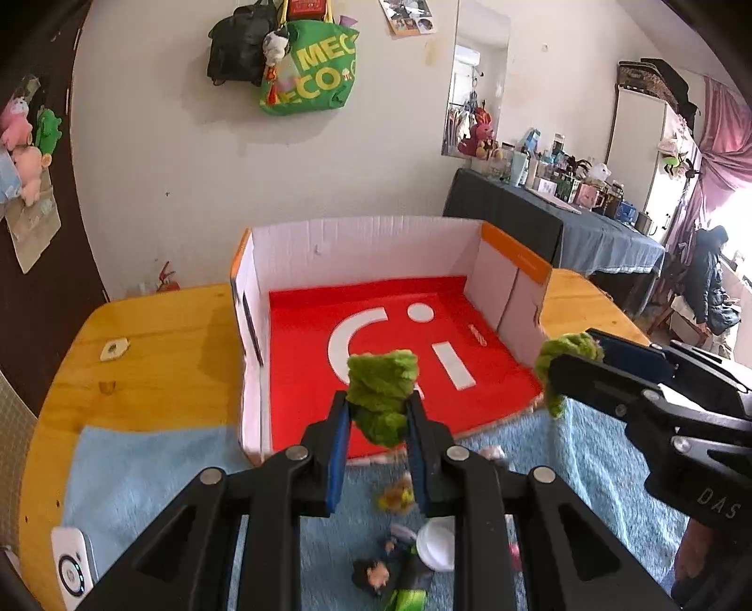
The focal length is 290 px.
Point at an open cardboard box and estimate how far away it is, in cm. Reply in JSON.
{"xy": [357, 254], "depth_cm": 32.3}
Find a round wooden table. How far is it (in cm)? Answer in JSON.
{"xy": [155, 339], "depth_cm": 28.7}
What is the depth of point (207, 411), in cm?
22.4
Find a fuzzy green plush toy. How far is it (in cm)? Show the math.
Location: (382, 395)
Edge pixels: (380, 446), (383, 353)
Size in the image = √((383 − 380)² + (446 − 353)²) = 93 px
True size ≈ 3.5 cm
Distance from the camera = focal length × true size ÷ size in the image = 290 × 3.5 ÷ 93 = 10.9 cm
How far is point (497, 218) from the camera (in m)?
0.984
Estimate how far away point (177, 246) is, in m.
1.045
